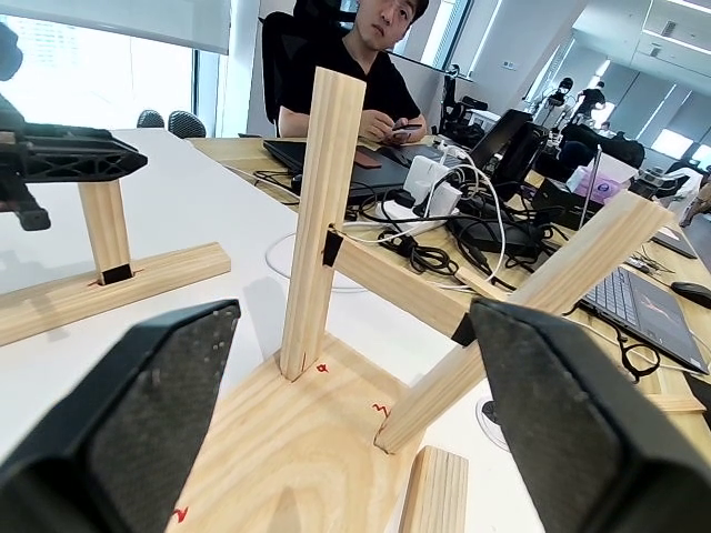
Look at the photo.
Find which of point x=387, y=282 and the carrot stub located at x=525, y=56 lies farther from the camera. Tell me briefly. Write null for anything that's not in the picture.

null

